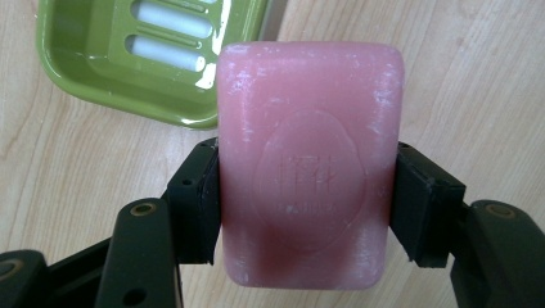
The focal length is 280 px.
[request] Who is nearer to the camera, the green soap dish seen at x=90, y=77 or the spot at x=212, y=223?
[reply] the spot at x=212, y=223
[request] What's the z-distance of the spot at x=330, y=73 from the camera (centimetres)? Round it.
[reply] approx. 7 centimetres
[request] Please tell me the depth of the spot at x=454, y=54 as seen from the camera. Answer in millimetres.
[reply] approx. 156 millimetres
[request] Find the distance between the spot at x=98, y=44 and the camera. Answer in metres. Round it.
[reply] approx. 0.14 metres
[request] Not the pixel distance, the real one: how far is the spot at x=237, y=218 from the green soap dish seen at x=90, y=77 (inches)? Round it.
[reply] approx. 4 inches
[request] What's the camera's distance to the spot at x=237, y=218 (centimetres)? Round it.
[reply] approx. 8 centimetres
